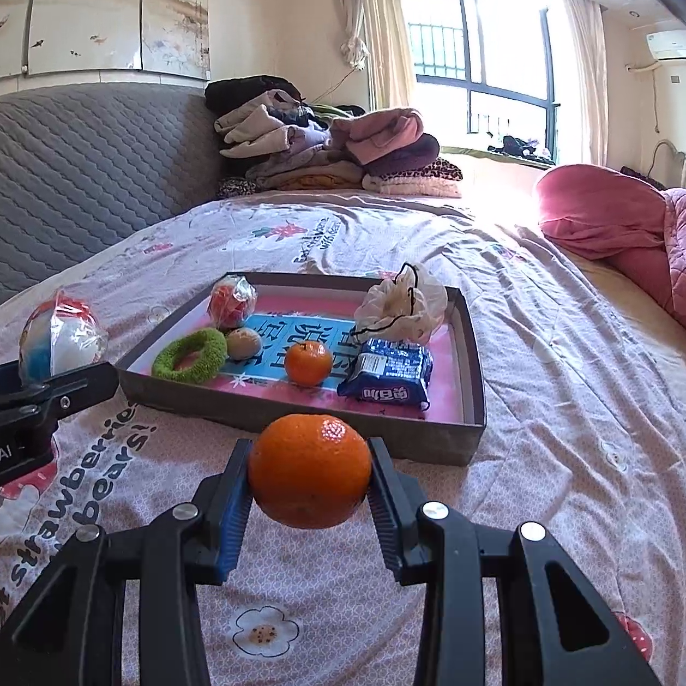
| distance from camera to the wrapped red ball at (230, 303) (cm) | 34 |
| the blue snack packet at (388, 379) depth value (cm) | 24 |
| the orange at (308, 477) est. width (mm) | 38 |
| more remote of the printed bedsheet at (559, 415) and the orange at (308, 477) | printed bedsheet |
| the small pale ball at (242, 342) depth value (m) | 0.30 |
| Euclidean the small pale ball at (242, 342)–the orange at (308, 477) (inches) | 9 |
